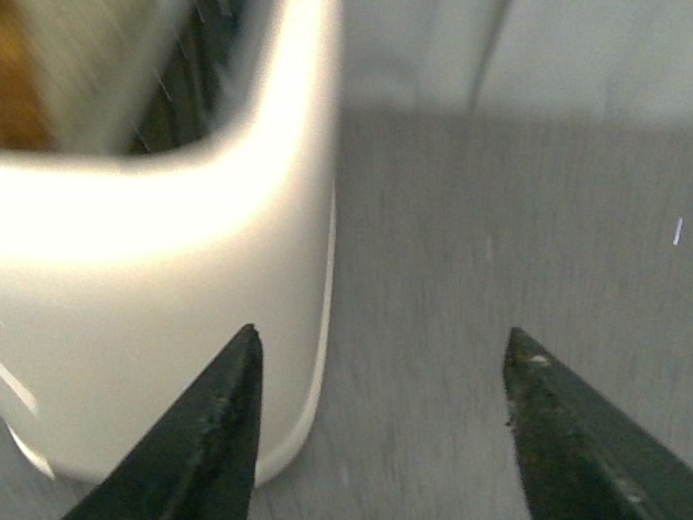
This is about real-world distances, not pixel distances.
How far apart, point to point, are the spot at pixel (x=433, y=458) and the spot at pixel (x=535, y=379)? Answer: About 21 cm.
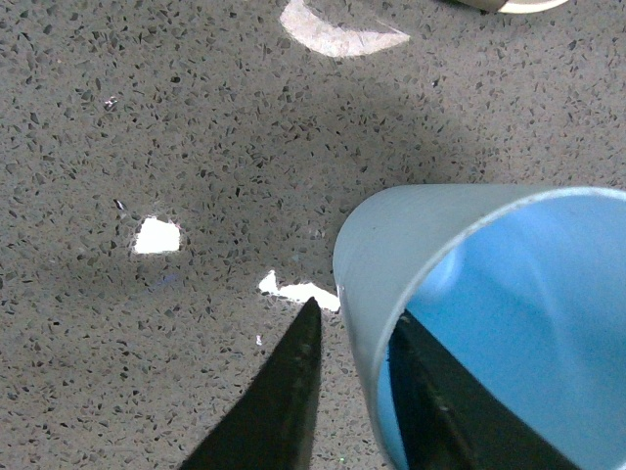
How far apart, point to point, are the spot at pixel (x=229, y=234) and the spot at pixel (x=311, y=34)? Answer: About 8 cm.
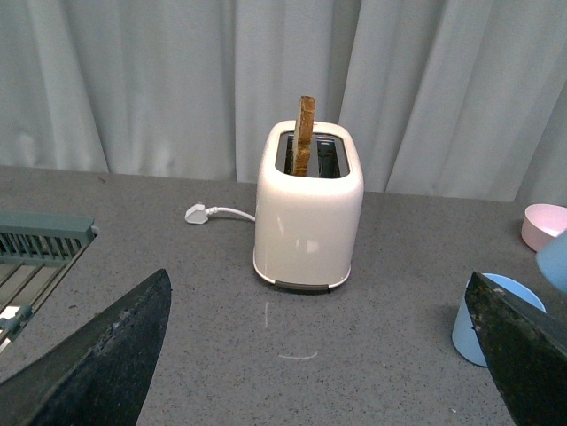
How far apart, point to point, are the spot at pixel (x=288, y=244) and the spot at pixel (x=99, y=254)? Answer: About 30 cm.
